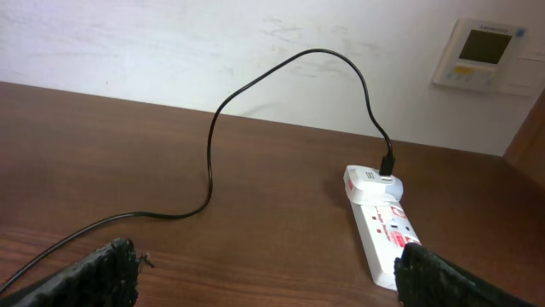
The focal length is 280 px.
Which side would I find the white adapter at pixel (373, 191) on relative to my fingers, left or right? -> Right
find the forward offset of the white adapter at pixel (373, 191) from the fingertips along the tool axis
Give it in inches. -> About 9.2 in
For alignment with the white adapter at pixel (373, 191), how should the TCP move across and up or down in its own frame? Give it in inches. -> 5.2 in to the right / 4.8 in down
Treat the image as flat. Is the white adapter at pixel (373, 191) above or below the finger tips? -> Above
